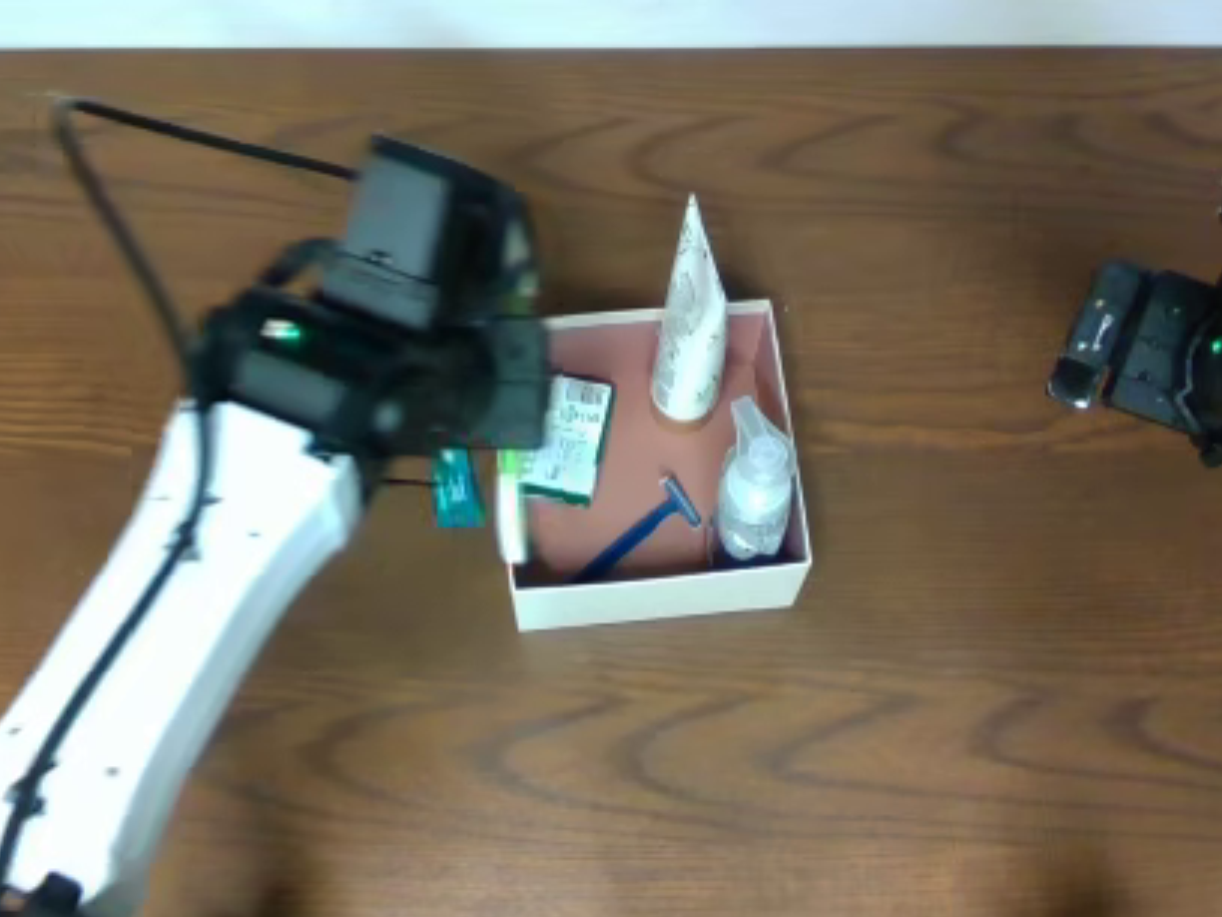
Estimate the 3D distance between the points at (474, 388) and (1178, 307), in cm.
32.0
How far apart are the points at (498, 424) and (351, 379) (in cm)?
18.0
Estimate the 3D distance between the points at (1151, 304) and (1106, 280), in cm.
2.8
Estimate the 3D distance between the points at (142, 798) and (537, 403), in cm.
29.9
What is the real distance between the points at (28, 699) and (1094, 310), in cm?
48.9
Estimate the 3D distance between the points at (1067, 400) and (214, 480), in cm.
39.9
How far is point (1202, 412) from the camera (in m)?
0.60
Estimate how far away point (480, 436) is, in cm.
67.8
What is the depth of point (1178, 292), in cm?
61.4
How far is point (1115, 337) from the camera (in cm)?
63.6
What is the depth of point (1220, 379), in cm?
57.1
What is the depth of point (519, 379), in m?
0.67
